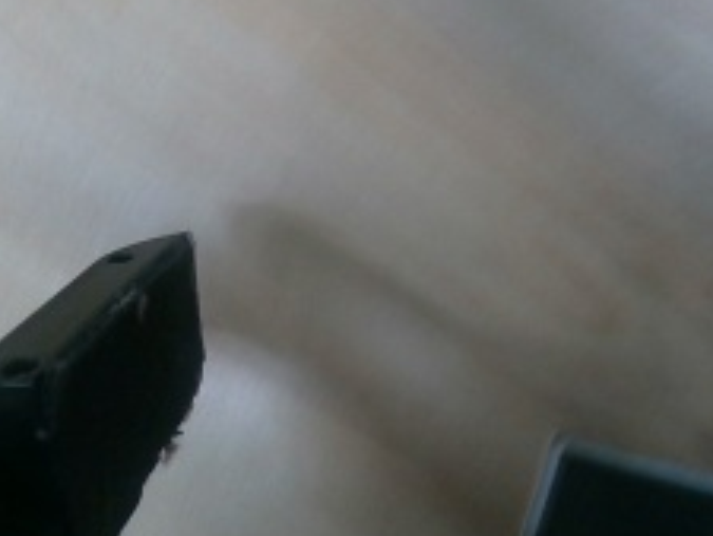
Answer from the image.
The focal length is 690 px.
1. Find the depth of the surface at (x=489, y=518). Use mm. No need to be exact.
Roughly 120 mm from the viewpoint.
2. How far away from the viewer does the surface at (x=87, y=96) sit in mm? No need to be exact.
Roughly 116 mm.
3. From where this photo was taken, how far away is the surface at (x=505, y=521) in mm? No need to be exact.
I'd say 120 mm.
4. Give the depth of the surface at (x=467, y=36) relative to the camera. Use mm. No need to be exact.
I'd estimate 111 mm.
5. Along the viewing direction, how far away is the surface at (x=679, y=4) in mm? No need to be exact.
Around 108 mm.
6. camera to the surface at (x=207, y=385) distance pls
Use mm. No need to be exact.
Roughly 120 mm from the viewpoint.
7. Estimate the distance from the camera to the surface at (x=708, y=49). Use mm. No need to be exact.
Somewhere near 108 mm.
